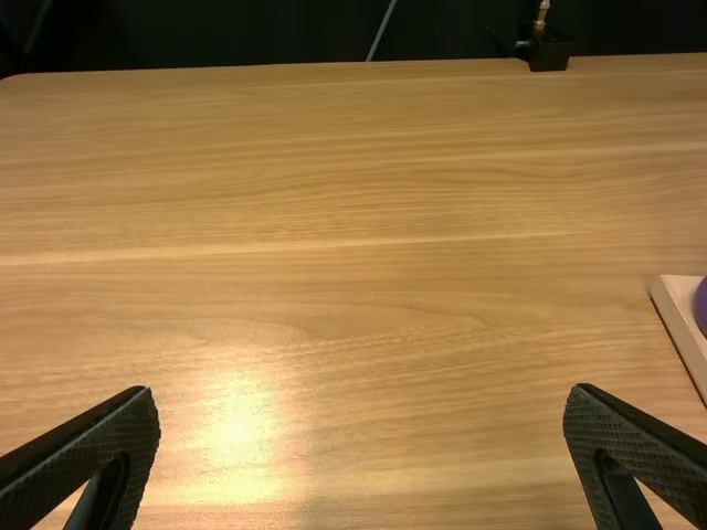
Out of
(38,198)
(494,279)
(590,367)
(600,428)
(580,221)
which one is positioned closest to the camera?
(600,428)

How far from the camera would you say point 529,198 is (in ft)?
1.139

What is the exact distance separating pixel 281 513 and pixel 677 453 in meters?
0.168

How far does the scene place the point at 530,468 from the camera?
7.75 inches

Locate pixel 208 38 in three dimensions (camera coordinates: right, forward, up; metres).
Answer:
(-0.198, 0.569, 0.299)

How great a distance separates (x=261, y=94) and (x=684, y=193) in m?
0.426

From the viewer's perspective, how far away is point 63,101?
486mm

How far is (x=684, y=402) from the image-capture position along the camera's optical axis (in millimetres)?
220

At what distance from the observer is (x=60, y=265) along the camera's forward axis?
0.969 feet

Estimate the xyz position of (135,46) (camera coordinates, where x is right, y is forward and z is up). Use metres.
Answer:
(-0.298, 0.573, 0.290)

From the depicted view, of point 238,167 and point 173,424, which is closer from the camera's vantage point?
point 173,424

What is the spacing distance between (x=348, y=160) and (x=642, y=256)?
24.2 centimetres

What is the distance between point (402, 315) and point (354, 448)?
8.6 centimetres

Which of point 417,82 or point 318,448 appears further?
point 417,82

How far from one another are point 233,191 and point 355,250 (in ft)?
0.407

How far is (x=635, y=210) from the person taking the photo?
33.5cm

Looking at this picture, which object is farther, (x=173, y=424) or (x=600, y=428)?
(x=173, y=424)

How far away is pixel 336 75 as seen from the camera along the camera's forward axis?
1.733ft

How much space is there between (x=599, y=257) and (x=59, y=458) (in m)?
0.317

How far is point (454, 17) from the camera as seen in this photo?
0.570m

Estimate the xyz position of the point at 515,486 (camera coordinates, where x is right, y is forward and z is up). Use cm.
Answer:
(7.1, 19.1, -10.0)

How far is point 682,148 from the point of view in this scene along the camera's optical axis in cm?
40.1

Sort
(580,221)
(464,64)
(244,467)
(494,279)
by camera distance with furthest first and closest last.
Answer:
(464,64), (580,221), (494,279), (244,467)
